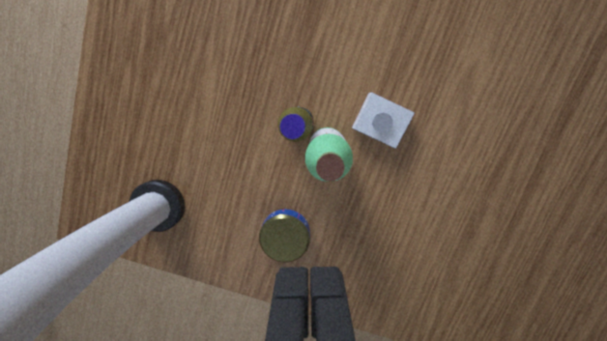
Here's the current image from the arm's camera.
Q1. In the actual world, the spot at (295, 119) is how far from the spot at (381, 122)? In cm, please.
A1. 15.2 cm

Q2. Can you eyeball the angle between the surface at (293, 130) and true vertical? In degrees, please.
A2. 90°

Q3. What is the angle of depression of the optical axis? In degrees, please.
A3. 77°

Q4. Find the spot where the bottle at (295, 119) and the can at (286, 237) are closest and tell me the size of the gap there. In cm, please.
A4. 12.7 cm

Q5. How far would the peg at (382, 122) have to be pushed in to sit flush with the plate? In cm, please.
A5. 0.7 cm

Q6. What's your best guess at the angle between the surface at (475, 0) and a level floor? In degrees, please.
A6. 0°

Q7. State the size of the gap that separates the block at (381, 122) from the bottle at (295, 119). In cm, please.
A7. 6.2 cm

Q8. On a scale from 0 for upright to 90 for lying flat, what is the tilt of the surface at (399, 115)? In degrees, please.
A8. 90°

